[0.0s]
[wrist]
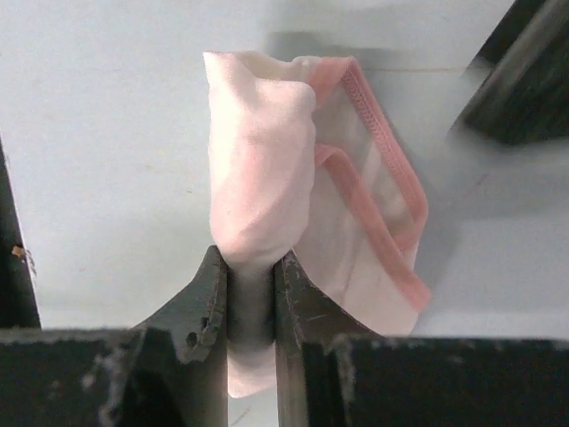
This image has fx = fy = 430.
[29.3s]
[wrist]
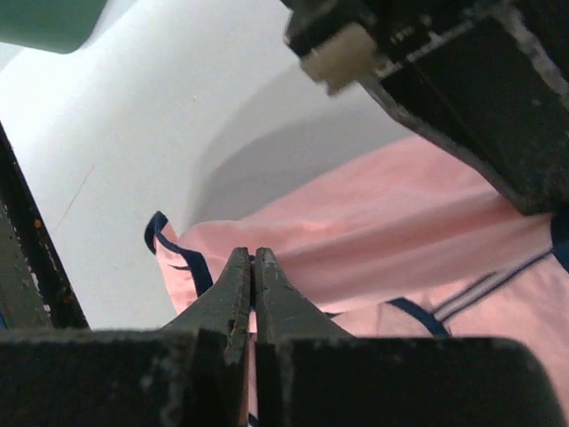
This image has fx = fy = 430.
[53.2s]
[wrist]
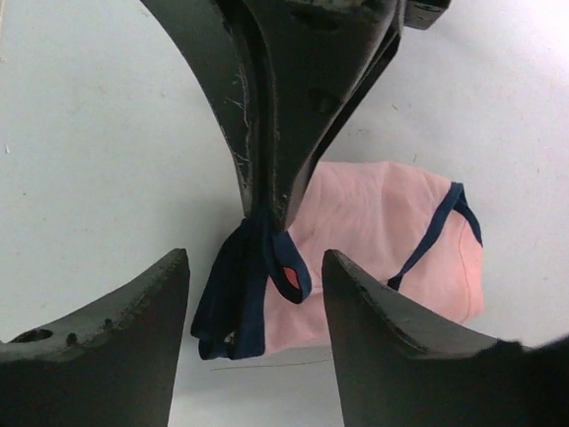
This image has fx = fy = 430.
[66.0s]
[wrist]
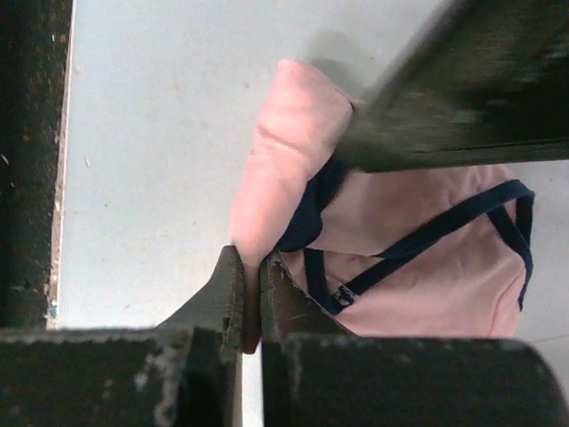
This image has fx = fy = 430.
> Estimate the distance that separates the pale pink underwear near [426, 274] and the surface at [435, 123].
roughly 4.3 in
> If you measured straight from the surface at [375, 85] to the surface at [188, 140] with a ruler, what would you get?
roughly 3.2 in
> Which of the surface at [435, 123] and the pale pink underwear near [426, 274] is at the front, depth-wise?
the surface at [435, 123]
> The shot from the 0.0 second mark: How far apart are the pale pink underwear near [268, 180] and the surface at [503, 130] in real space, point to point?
roughly 2.3 in
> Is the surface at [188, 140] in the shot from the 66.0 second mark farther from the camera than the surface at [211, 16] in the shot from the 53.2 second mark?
yes
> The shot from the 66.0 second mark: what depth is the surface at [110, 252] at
roughly 5.8 in
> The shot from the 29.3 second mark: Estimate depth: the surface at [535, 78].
roughly 3.4 in
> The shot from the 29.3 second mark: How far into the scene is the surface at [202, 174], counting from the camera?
roughly 10.8 in
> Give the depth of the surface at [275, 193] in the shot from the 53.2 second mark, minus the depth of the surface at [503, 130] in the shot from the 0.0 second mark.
1.6 in
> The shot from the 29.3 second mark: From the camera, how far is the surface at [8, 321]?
roughly 14.0 in
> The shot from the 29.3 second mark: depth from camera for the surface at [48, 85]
roughly 12.5 in
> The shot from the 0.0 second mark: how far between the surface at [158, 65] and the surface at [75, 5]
roughly 1.3 in
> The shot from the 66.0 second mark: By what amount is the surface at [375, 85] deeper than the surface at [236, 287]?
roughly 2.9 in
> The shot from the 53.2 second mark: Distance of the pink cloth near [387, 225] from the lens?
roughly 9.3 in
